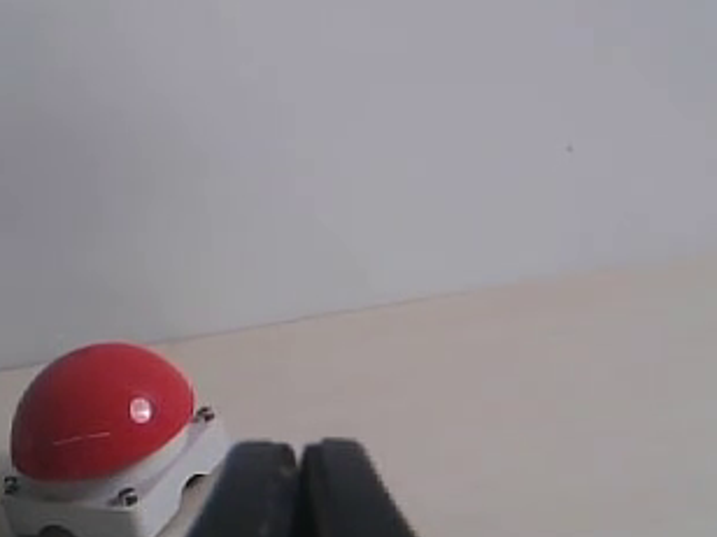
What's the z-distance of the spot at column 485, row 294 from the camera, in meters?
The spot at column 485, row 294 sits about 0.702 m away.
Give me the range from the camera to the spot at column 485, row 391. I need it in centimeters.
Depth: 59.6 cm.
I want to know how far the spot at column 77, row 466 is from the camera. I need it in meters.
Depth: 0.517 m.
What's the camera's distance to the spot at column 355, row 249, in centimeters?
Somewhere near 69.9 cm.
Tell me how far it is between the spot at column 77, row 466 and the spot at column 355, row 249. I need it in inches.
9.5 in
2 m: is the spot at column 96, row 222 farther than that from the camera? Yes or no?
No
